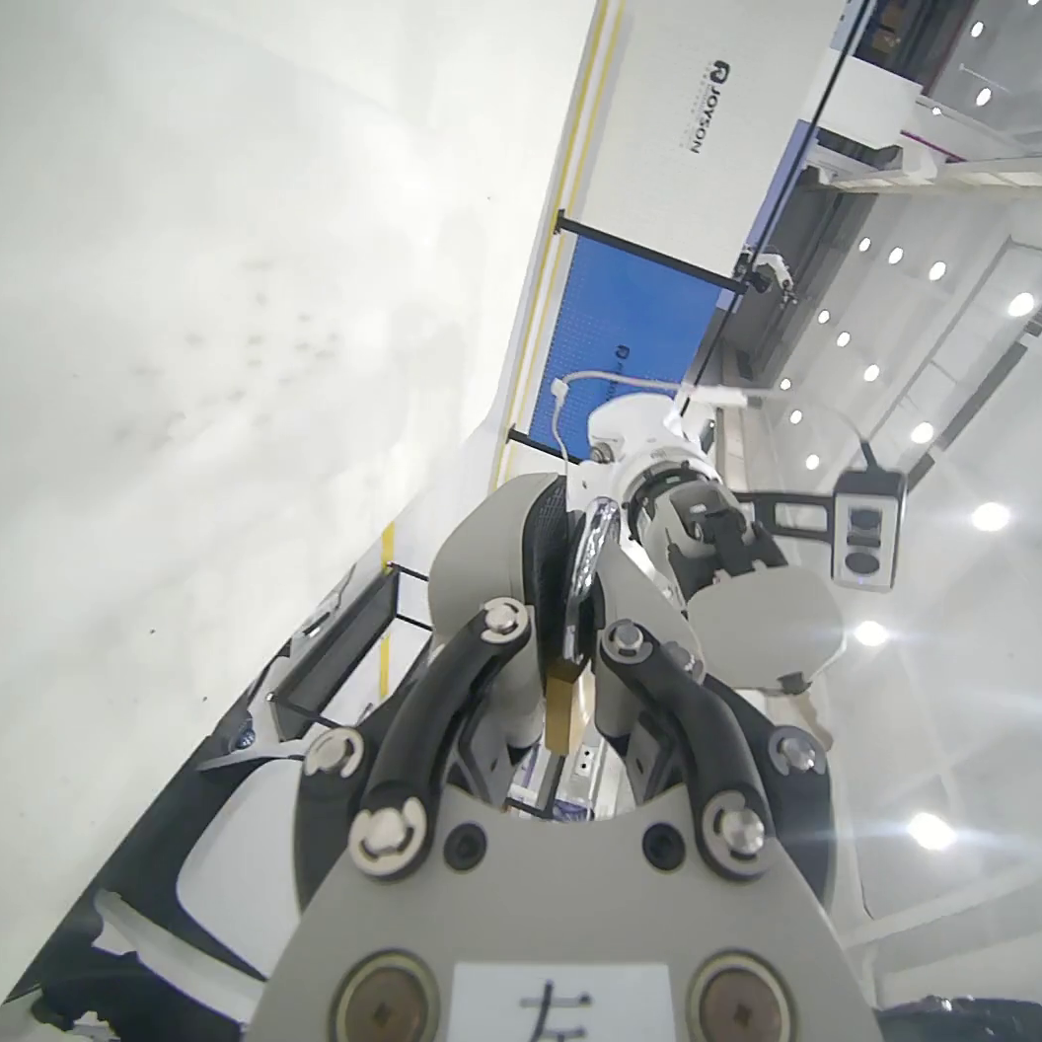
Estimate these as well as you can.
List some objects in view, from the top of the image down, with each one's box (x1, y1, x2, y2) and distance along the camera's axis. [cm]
white partition panel: [572, 0, 843, 274], 218.8 cm
blue partition panel: [529, 238, 720, 457], 282.0 cm

